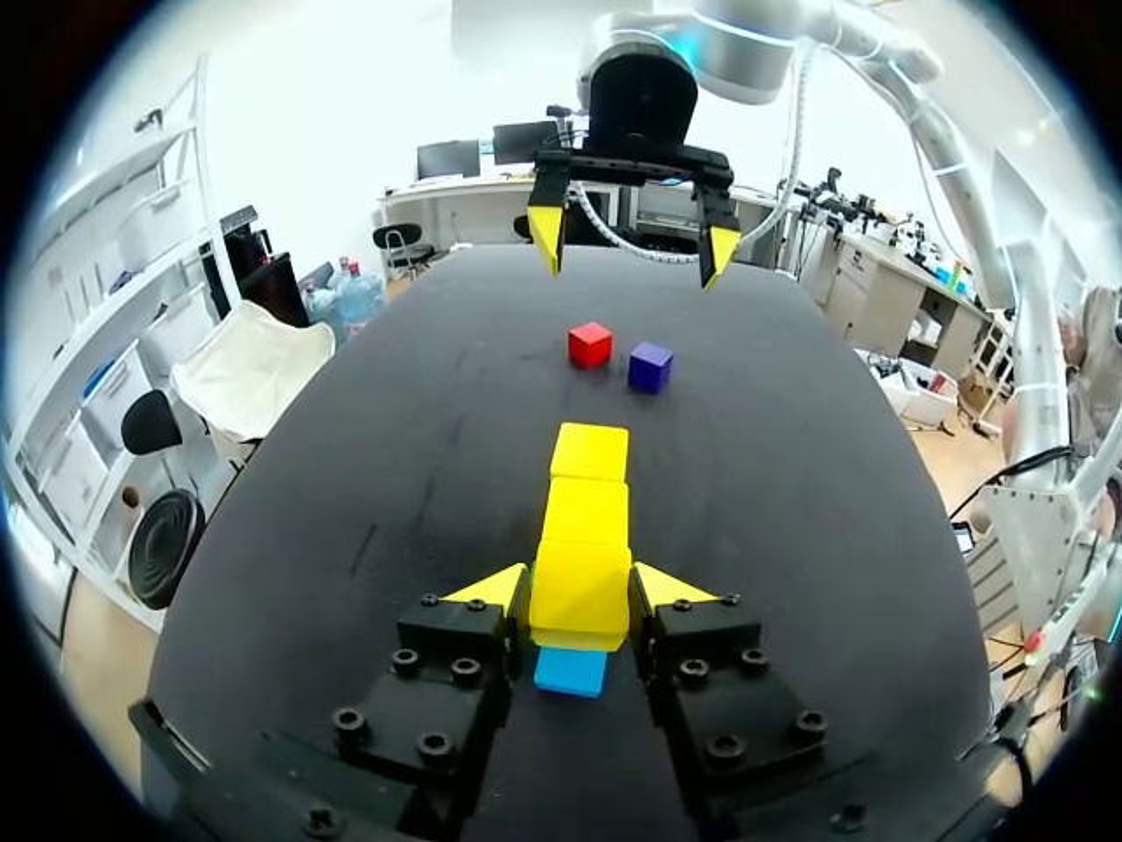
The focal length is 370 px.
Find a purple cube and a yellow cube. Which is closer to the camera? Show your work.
Purple cube: at (649, 372), depth ≈ 31.9 cm
Yellow cube: at (589, 451), depth ≈ 15.7 cm
Comparison: 15.7 < 31.9
Closer: yellow cube
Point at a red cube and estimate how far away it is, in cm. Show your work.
Location: (589, 341)
Opposite edges: (589, 323), (589, 367)
Span in pixels = 367 - 323 = 44 px
Actual span ≈ 4.4 cm
Distance = focal length × actual span / span in pixels = 370 × 4.4 / 44 = 37.0 cm
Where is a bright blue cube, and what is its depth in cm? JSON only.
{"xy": [567, 670], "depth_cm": 14.0}
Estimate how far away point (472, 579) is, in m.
0.202
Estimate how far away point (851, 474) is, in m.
0.258
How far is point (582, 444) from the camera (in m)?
0.160
